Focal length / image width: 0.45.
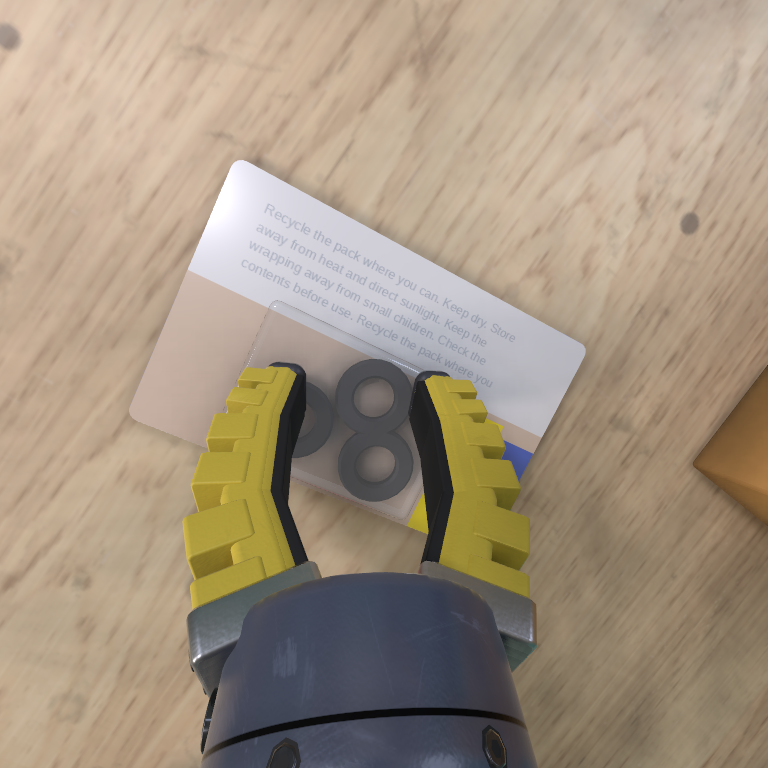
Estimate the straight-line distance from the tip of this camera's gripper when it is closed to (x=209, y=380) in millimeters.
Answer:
59

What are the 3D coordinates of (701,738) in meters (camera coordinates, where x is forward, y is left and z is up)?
(0.200, -0.172, -0.192)

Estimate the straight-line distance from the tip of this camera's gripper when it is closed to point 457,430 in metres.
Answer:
0.033

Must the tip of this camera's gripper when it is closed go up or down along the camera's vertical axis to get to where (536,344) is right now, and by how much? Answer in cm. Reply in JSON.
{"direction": "up", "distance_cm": 2.7}

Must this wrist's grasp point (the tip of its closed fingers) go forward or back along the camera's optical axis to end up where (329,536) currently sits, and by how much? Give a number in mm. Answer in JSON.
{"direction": "forward", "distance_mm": 33}

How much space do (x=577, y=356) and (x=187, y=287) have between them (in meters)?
0.153

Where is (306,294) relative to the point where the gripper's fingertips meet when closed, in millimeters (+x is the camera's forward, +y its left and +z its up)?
(14, 21, 44)

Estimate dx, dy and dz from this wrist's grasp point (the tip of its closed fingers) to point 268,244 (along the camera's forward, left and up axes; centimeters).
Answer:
(1.0, 3.3, 6.1)

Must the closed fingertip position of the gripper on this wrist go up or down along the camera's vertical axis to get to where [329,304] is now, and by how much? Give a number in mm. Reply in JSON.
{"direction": "up", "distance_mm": 41}

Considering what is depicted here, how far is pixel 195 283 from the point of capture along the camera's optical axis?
131mm

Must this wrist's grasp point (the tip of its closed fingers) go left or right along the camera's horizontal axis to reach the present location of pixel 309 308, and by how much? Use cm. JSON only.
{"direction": "left", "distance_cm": 2.0}

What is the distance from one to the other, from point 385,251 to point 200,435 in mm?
98

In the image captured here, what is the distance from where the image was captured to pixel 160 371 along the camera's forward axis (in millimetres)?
133

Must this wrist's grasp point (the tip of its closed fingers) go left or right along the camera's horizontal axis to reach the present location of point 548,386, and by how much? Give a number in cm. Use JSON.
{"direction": "right", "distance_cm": 7.7}

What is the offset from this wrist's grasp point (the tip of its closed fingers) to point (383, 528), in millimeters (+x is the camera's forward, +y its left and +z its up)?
(36, -8, -50)

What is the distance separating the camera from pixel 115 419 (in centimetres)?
13.7

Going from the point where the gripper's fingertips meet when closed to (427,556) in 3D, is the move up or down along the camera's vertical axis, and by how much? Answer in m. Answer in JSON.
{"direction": "down", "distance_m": 0.024}

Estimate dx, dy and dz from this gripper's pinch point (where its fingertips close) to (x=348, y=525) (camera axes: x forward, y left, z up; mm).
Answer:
(33, 7, -48)

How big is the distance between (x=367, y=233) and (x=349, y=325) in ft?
0.112

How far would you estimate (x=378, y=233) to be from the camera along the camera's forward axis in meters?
0.136
